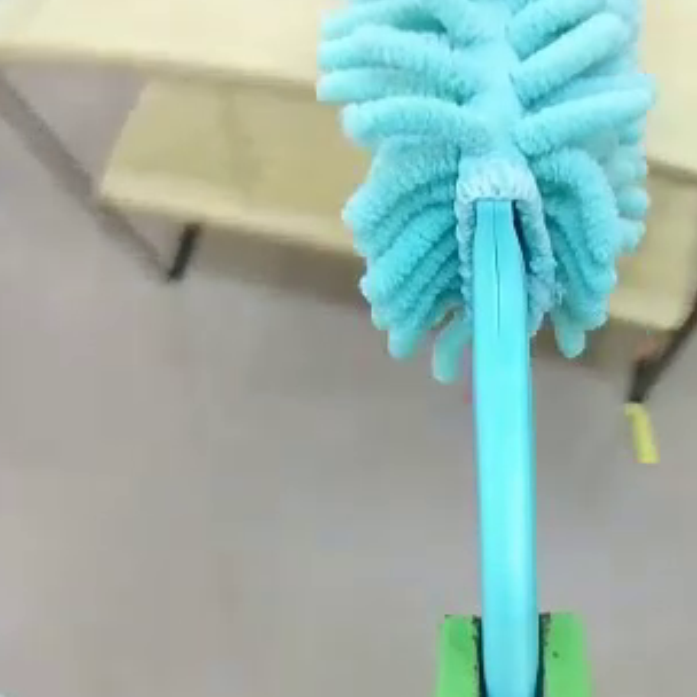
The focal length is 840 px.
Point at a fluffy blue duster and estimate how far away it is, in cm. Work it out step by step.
Pixel: (480, 47)
Endpoints: (342, 116), (643, 116)
Apparent span = 643 - 342 = 301 px
Real span ≈ 5.4 cm
Distance = focal length * real span / apparent span = 840 * 5.4 / 301 = 15.1 cm
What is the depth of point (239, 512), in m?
0.652
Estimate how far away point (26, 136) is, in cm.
75.4
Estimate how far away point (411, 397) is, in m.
0.654
